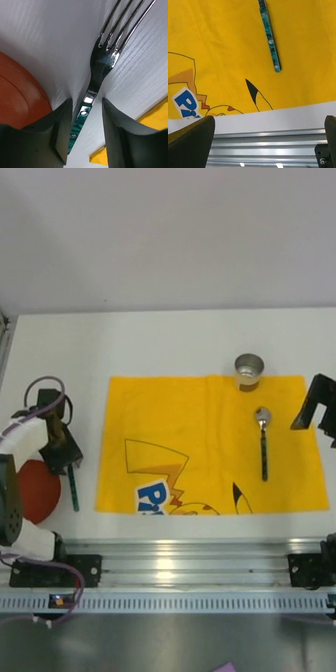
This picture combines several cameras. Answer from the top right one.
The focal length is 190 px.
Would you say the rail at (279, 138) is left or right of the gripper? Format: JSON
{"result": "right"}
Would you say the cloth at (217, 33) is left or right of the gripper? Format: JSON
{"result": "left"}
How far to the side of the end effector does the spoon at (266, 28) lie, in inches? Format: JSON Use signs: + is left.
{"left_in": 0.3}
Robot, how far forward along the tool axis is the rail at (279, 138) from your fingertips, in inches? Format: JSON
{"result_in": 4.5}
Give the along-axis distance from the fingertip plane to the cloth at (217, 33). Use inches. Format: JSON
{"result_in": 9.4}
